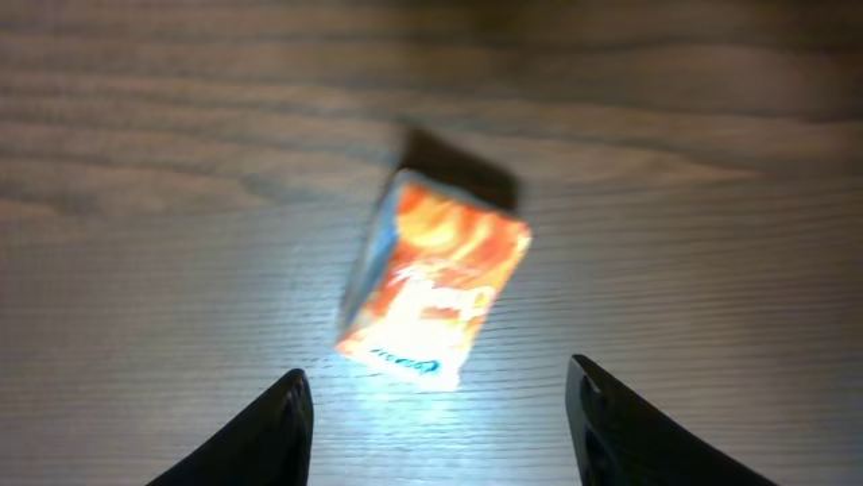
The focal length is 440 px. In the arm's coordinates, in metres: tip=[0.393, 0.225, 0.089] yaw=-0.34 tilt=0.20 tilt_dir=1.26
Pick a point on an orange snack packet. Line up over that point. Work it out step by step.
Orange snack packet: at (448, 245)
Where the gripper would land: (429, 300)
Offset right in the picture: about 0.006 m
Offset up in the picture: about 0.020 m
Picture right, in the arm's axes = (cos(yaw), sin(yaw)) = (cos(-0.34), sin(-0.34)) = (0.943, -0.333)
Picture up, in the arm's axes = (-sin(yaw), cos(yaw)) = (0.333, 0.943)
Move = offset right * picture right + offset up * picture up = 0.006 * (0.943, -0.333) + 0.020 * (0.333, 0.943) = (0.012, 0.017) m
New position = tip + move = (0.393, 0.225) + (0.012, 0.017) = (0.405, 0.242) m
Distance to move = sqrt(0.012^2 + 0.017^2) = 0.021 m
Lined up before the move (within 0.02 m)? 0.021 >= 0.02, so no
